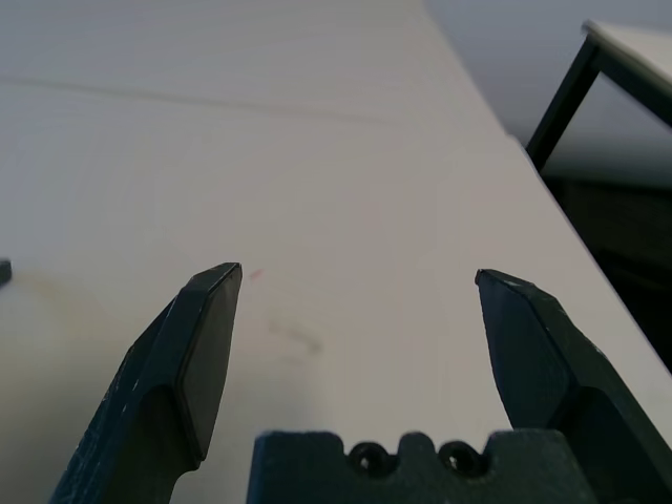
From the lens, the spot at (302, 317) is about 24.5 cm away.
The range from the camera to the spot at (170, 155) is 35.4 cm.
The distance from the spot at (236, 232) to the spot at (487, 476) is 25.4 cm.
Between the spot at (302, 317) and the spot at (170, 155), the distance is 20.3 cm.
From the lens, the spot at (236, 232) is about 29.3 cm away.
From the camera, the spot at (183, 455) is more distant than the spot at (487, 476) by 2.2 cm.
